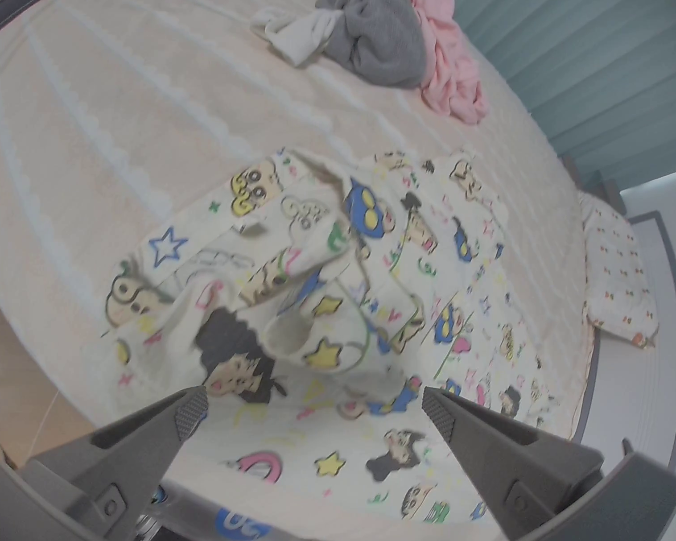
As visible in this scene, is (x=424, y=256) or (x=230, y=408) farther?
(x=424, y=256)

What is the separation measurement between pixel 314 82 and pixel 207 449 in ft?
1.10

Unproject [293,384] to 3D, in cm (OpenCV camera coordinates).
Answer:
(-2.7, 7.1, 13.4)

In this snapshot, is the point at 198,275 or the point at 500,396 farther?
the point at 500,396

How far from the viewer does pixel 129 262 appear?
4.20 inches

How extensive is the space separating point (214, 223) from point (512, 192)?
482mm

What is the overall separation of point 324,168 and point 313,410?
17.2 cm

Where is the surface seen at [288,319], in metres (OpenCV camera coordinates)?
(-0.032, 0.032, 0.147)

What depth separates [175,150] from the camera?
141mm

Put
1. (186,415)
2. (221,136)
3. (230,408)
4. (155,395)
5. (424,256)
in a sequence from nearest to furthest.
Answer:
(186,415) → (155,395) → (230,408) → (221,136) → (424,256)

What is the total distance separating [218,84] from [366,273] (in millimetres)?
224

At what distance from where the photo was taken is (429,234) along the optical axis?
216mm

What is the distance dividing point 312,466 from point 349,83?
0.38m

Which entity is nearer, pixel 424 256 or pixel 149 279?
pixel 149 279

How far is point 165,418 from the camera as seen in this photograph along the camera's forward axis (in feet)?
0.18

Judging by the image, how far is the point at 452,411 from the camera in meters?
0.07

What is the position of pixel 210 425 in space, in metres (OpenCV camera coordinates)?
(-0.070, 0.088, 0.102)

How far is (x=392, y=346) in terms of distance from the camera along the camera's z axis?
17.8cm

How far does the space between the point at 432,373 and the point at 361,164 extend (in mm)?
205

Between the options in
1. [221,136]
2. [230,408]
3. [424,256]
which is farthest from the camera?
[424,256]

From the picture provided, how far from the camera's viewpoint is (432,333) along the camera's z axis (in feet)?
0.69

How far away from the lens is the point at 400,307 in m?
0.18

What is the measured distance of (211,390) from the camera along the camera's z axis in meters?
0.11
